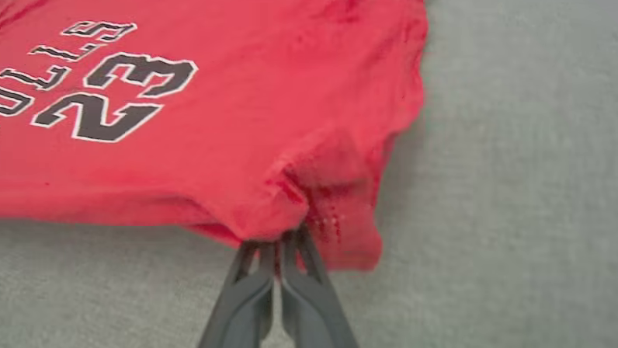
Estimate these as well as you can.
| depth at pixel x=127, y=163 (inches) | 7.4 |
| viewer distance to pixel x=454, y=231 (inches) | 7.4 |
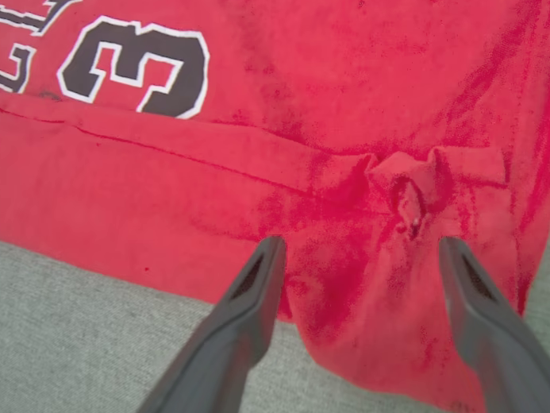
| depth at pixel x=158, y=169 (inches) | 6.6 |
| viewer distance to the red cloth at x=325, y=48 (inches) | 6.1 |
